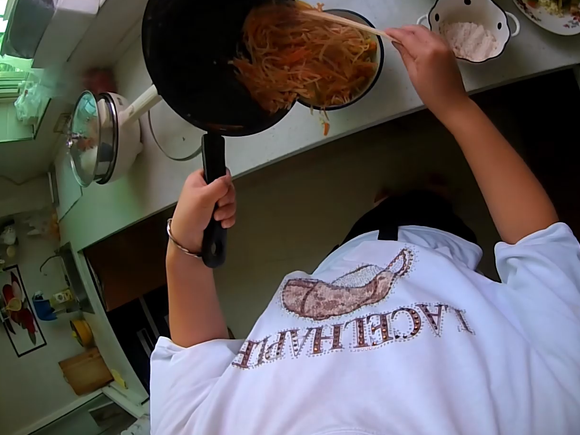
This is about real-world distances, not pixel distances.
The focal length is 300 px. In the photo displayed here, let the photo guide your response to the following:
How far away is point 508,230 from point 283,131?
1.442 ft

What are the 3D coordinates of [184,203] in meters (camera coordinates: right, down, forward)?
(-0.121, -0.014, 0.322)

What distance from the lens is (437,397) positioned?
0.16 metres

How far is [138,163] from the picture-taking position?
0.85 metres

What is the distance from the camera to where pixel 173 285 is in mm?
351

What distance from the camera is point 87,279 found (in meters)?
1.51

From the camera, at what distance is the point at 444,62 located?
0.25 metres

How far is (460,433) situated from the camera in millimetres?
129

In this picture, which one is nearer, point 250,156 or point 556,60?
point 556,60

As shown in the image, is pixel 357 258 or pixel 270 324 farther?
pixel 357 258

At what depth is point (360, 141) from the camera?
1199 millimetres

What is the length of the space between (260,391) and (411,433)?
0.13m

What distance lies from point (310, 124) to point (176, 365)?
465 mm

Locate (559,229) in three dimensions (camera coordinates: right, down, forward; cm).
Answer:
(28.1, 1.9, 21.3)

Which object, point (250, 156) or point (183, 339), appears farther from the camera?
point (250, 156)

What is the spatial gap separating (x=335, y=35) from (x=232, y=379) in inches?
19.26

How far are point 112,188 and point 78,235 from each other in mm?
663

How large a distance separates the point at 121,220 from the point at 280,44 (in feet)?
3.03

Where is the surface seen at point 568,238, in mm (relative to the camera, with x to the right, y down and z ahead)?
(288, 29, 203)

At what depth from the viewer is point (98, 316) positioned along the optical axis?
1521mm

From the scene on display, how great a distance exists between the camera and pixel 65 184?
54.44 inches
